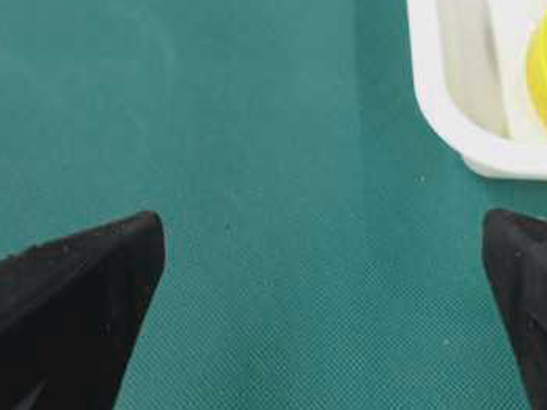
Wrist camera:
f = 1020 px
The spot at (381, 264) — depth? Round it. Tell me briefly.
Somewhere near 0.32 m.
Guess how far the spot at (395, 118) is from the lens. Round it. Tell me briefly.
Around 0.35 m.
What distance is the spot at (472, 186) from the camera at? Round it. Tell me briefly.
Estimated at 0.34 m.
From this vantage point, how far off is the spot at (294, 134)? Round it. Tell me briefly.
I'd say 0.35 m.
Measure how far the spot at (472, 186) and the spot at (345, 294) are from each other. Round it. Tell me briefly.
Close to 0.06 m.
